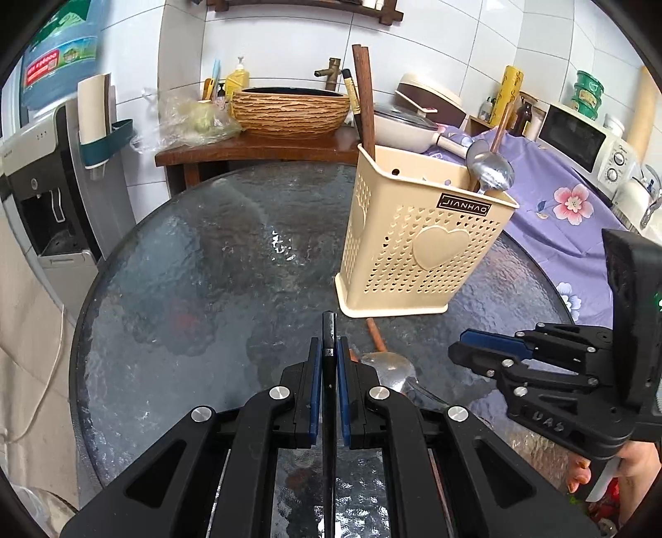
From the surface at 463,267 to the surface at 231,106 it is eighty-three centimetres.
Of the surface at 231,106 and the surface at 344,480, the one sitting further away is the surface at 231,106.
In the comparison between the surface at 341,195 and the surface at 463,267, the closer to the camera is the surface at 463,267.
